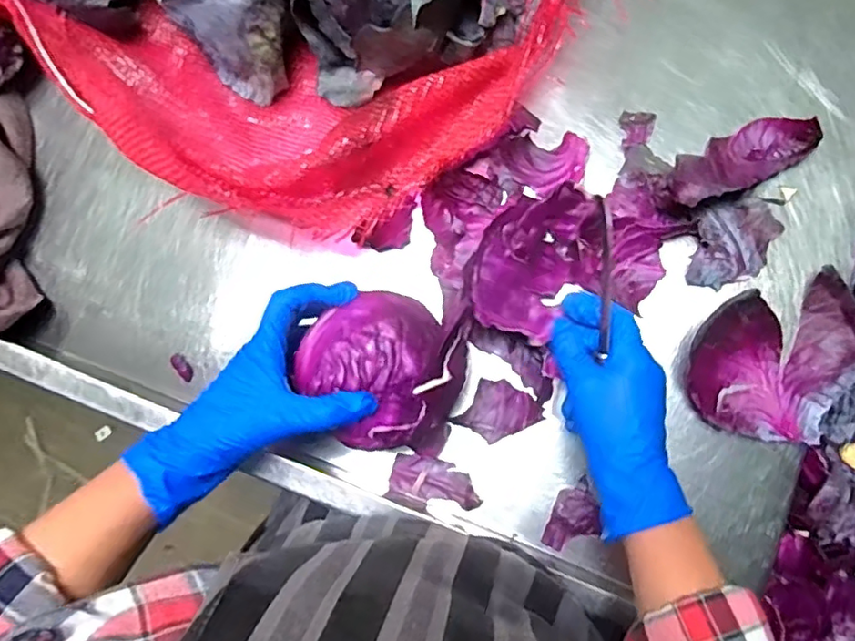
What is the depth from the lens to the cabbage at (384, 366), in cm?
42.6
